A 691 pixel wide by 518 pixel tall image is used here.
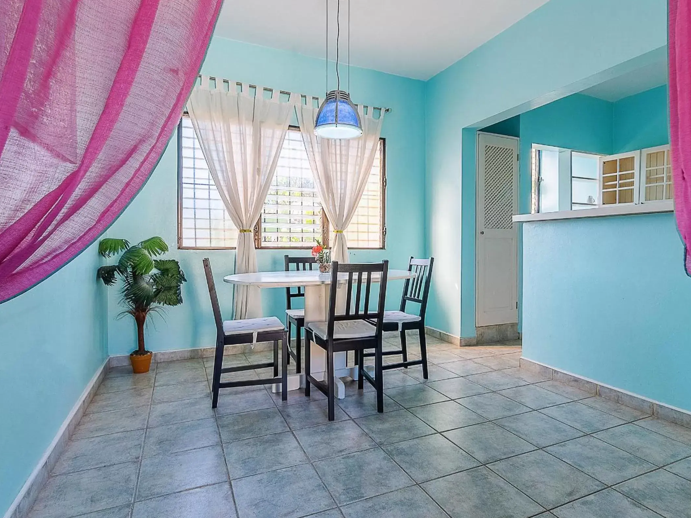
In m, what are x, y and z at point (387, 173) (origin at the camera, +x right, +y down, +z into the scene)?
(0.49, -0.97, 4.72)

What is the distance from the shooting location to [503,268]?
4.57 m

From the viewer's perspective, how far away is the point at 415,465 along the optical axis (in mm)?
1929

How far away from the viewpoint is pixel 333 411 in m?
2.45

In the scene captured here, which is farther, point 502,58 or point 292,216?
point 292,216

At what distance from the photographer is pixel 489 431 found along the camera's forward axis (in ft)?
7.42

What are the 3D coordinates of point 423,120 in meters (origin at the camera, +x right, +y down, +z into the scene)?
(0.93, -1.64, 4.89)

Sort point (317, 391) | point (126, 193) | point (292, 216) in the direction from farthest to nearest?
point (292, 216) → point (317, 391) → point (126, 193)

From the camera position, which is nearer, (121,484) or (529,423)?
(121,484)

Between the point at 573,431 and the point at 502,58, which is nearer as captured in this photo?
the point at 573,431

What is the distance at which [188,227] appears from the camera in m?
3.97

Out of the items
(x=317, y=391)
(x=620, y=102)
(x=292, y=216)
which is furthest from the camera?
(x=620, y=102)

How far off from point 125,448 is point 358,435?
1.19 m

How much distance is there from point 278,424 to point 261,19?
3238 mm

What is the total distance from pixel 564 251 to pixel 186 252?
3.22 m

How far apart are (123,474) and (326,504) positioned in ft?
3.17

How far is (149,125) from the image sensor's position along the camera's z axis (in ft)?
2.37

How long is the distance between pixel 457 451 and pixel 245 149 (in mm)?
3123

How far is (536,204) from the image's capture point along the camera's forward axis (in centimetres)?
495

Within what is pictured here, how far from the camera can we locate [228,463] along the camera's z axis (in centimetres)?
201

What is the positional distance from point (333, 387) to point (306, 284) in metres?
0.63

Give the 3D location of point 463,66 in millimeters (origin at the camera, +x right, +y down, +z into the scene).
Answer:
(1217, -1984, 4216)

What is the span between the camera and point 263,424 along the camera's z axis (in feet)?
7.97
